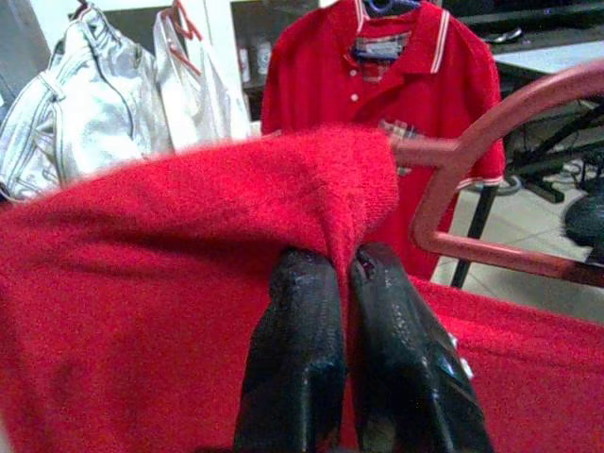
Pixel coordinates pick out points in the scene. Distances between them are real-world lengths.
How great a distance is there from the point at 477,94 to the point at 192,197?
611 millimetres

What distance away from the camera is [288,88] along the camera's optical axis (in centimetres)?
68.2

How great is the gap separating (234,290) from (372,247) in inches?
1.75

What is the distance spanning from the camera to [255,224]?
3.29 inches

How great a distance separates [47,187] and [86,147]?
0.251 ft

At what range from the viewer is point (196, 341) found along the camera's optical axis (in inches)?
4.63

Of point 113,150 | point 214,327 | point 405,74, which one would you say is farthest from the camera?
point 405,74

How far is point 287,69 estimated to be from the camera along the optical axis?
66.9 cm

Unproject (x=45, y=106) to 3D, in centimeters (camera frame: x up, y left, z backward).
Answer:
(12.7, 27.2, -39.9)

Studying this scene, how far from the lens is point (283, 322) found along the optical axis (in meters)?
0.065

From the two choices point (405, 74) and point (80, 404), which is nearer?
point (80, 404)

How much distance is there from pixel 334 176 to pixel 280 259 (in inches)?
0.84

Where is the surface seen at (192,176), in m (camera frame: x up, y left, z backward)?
(0.012, 0.026, -0.089)

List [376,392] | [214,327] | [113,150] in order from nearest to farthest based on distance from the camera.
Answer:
[376,392]
[214,327]
[113,150]

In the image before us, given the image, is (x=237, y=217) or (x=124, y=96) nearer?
(x=237, y=217)

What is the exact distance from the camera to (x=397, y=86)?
2.038ft

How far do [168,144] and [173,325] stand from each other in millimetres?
531

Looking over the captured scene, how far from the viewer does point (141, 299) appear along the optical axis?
0.372ft

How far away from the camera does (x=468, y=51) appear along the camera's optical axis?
0.570 metres

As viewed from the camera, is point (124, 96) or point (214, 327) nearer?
point (214, 327)

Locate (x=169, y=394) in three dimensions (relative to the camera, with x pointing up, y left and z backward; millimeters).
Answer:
(-53, 43, -121)

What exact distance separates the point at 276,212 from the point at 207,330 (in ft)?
0.176

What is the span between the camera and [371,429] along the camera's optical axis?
65mm
